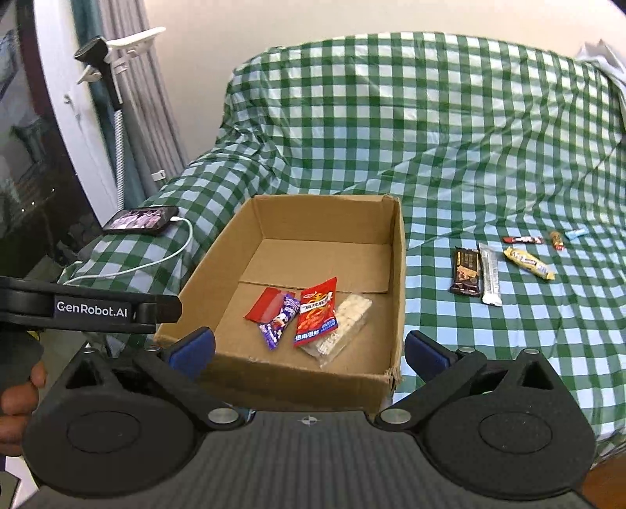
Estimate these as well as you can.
farther item, the yellow bar seen at [528, 262] vs the purple packet seen at [279, 320]: The yellow bar.
Euclidean the red printed snack bag seen at [316, 311]–the yellow bar seen at [528, 262]: 42 centimeters.
the dark bar seen at [466, 270] to the red packet seen at [264, 305] straight line: 35 centimeters.
real distance the phone seen at [141, 220] to the purple packet seen at [279, 320]: 31 centimeters.
depth reading for the spot at pixel [198, 254]: 51 centimeters.
